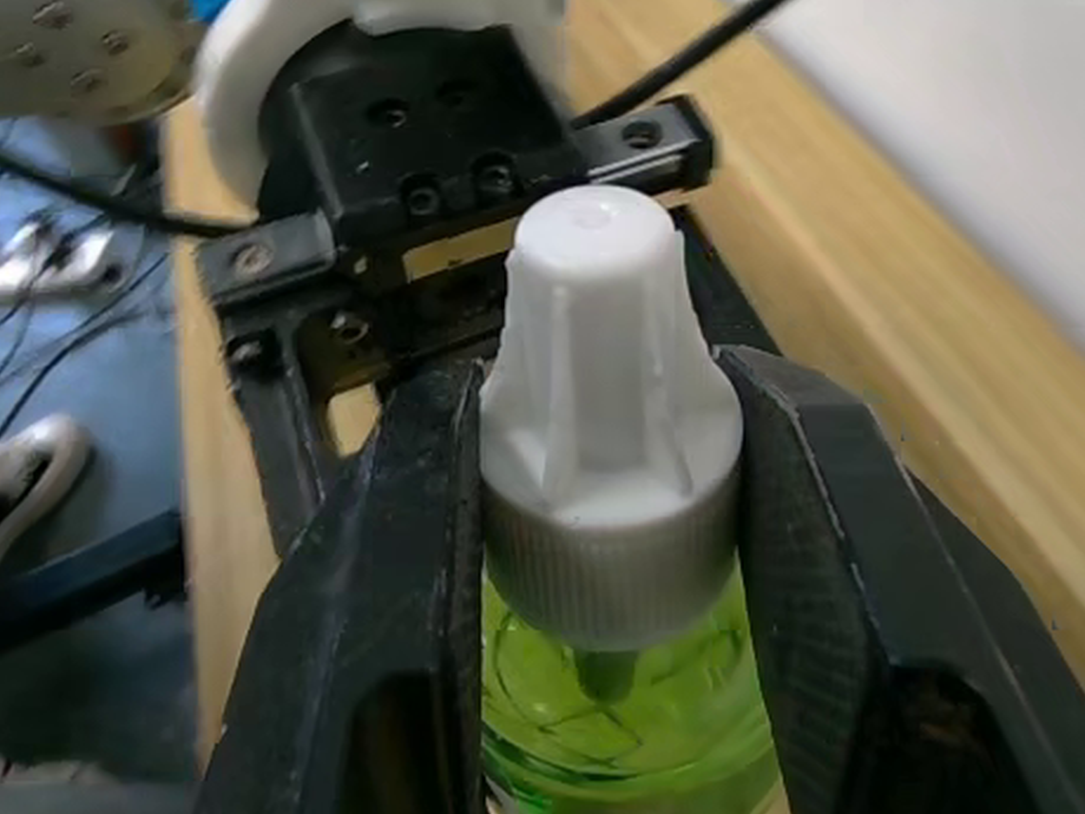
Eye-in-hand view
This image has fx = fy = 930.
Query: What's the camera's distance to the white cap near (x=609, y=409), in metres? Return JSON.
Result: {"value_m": 0.080}
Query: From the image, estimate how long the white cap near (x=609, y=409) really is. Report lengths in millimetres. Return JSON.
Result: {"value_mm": 44}
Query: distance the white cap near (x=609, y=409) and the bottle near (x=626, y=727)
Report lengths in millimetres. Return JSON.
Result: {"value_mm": 43}
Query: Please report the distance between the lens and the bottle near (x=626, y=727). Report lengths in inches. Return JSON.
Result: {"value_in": 3.9}
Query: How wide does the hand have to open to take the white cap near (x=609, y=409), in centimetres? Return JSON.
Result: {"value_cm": 2.4}
